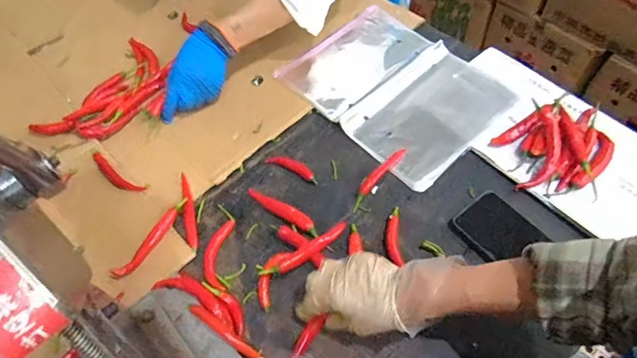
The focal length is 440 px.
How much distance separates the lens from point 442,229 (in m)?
0.578

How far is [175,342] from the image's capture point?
513 millimetres

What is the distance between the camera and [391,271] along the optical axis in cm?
47.5

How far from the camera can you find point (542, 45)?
131.5 cm

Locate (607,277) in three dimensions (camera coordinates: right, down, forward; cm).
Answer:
(23.8, 8.1, 36.1)

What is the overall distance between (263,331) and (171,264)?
0.150 m

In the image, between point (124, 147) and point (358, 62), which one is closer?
point (124, 147)

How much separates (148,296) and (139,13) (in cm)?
57.5

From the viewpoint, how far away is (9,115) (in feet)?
2.320

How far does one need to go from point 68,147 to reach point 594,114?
78.3 centimetres

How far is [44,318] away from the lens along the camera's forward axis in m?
0.290

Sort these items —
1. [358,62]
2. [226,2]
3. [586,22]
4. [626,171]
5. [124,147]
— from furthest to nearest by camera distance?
1. [586,22]
2. [226,2]
3. [358,62]
4. [124,147]
5. [626,171]

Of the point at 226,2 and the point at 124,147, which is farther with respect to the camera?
the point at 226,2

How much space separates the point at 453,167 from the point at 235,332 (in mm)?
368

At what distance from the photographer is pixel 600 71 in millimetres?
1196

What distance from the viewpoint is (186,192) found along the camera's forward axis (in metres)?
0.631

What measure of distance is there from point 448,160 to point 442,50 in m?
0.219

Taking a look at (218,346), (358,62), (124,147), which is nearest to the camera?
(218,346)

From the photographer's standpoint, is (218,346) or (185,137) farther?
(185,137)

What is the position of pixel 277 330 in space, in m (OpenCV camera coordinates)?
(-0.050, 0.184, 0.535)

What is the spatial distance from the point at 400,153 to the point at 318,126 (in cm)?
13.4

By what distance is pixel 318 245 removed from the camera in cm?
56.1

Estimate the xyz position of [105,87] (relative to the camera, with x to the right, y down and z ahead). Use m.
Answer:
(-0.353, -0.151, 0.728)
